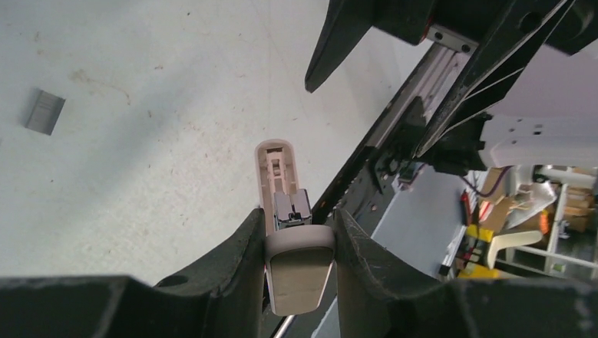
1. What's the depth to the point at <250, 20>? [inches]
12.7 in
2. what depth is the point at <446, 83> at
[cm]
71.1 cm
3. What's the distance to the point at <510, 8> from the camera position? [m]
0.155 m
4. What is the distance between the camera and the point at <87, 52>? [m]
0.228 m
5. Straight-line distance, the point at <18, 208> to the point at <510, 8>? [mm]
303 mm
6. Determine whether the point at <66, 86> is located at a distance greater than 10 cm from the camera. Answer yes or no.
yes
